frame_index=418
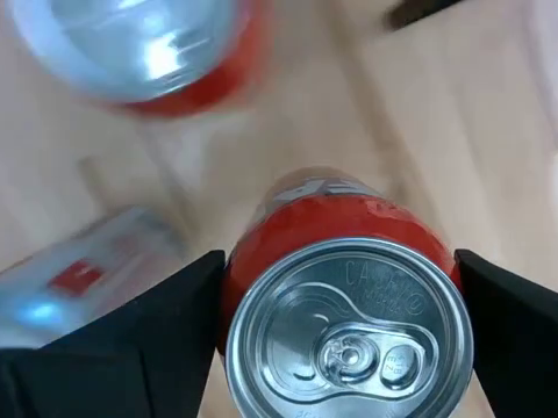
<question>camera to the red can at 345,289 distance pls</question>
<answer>7.8cm</answer>
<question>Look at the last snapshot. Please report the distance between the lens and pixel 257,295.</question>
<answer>7.7cm</answer>
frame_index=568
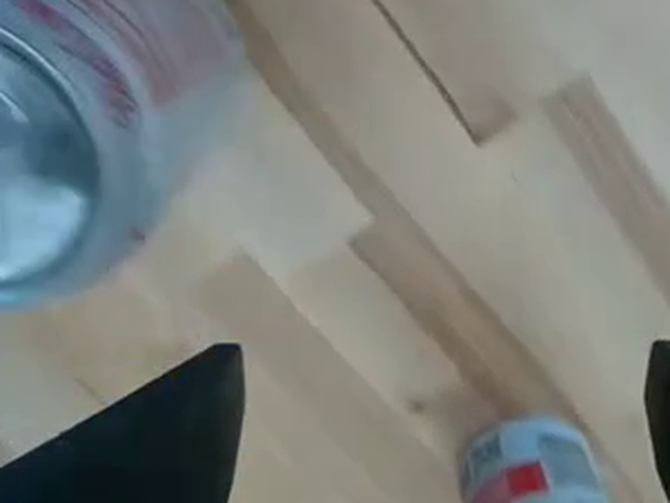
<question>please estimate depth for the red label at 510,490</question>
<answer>25.1cm</answer>
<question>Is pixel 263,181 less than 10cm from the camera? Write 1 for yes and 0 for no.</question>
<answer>0</answer>
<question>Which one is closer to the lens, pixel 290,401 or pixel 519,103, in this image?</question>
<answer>pixel 519,103</answer>
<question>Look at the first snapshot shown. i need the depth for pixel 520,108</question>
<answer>22.1cm</answer>
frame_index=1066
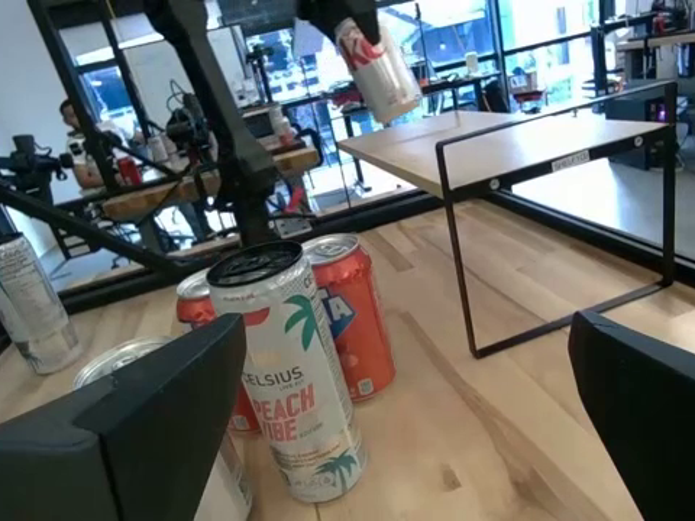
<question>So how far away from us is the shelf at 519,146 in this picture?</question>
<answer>39.1cm</answer>
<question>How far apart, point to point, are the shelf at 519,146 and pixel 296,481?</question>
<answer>30.9cm</answer>
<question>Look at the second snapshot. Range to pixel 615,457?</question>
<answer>29.3cm</answer>
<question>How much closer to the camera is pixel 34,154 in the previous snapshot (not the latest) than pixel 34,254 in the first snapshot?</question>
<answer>11.1cm</answer>
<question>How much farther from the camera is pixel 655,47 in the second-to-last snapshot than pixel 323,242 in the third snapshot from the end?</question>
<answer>15.7cm</answer>
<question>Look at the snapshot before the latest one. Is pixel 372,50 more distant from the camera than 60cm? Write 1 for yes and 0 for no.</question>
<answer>0</answer>
